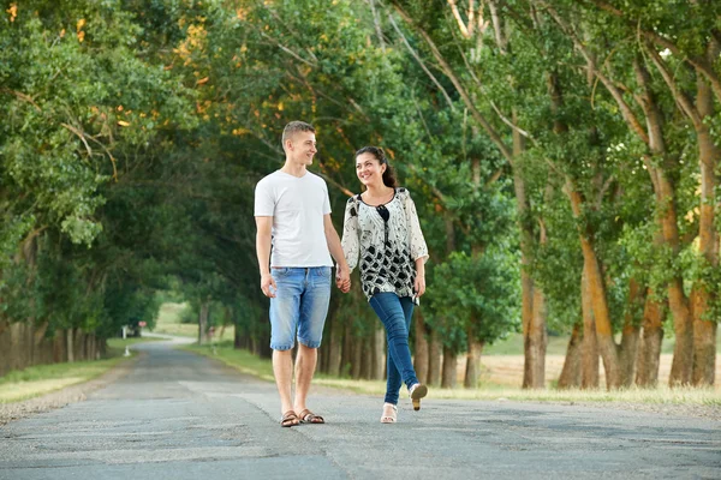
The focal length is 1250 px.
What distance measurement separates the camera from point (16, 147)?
2433 centimetres

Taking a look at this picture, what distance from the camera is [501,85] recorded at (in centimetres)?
2531

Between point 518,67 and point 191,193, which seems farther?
point 191,193

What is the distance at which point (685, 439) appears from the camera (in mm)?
8438

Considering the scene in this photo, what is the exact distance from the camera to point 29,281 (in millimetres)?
42594

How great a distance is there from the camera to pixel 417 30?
87.2 feet

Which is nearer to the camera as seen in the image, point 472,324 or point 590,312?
point 590,312

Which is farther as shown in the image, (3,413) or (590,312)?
(590,312)

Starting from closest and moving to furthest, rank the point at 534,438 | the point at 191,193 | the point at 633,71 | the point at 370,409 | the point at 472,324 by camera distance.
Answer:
the point at 534,438, the point at 370,409, the point at 633,71, the point at 472,324, the point at 191,193

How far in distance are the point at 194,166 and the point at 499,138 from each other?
14157 mm

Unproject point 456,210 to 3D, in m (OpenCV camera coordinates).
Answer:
(2.52, -0.78, 32.91)

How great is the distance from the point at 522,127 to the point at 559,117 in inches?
59.1

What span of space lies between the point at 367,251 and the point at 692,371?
13825mm

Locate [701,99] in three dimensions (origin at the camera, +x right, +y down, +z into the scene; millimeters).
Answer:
(5738, -2378, 20984)

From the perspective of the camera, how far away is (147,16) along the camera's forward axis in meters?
30.5

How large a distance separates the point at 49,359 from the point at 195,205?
19.7 meters

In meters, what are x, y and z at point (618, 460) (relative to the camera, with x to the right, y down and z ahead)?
(1.46, 1.25, 7.08)

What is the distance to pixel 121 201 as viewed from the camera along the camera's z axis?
4022 cm

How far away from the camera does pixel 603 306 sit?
25078mm

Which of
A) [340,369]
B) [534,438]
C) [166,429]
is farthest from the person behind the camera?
[340,369]

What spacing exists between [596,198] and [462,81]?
260 inches

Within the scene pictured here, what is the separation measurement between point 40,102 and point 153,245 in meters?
23.0

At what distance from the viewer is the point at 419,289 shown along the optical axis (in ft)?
31.9
